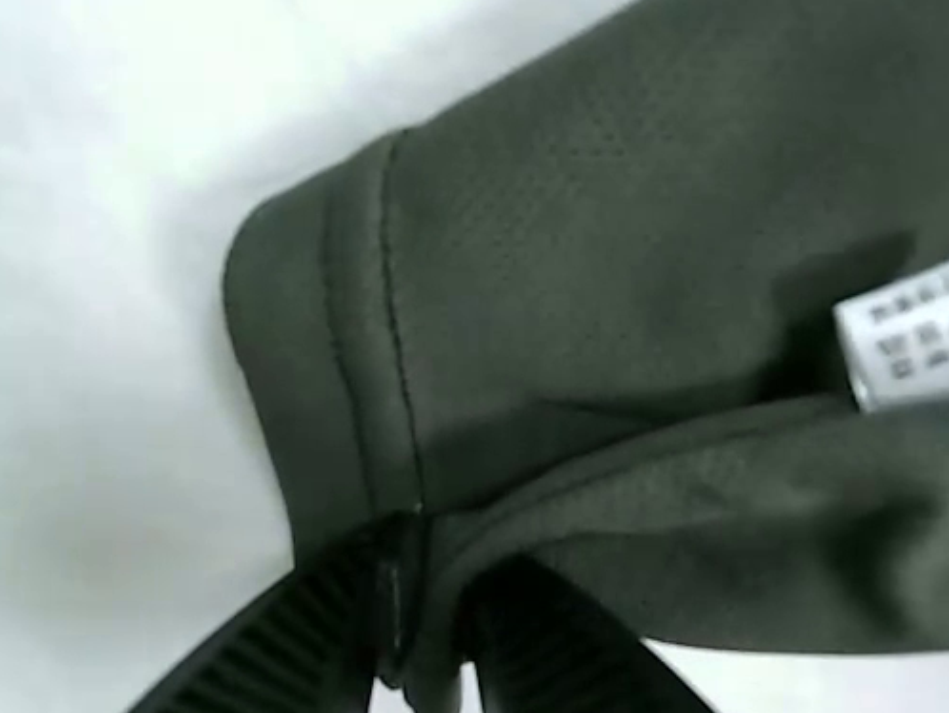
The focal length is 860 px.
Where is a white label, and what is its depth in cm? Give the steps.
Position in the image: (930, 332)
Edges: (914, 275), (944, 397)
Span in the image = sqrt((944 - 914)^2 + (397 - 275)^2) = 126 px
Physical span: about 1.6 cm
Distance from the camera = focal length * physical span / span in the image = 860 * 1.6 / 126 = 10.9 cm
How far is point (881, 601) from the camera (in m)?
0.121
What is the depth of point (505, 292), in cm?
10.5
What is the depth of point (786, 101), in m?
0.095
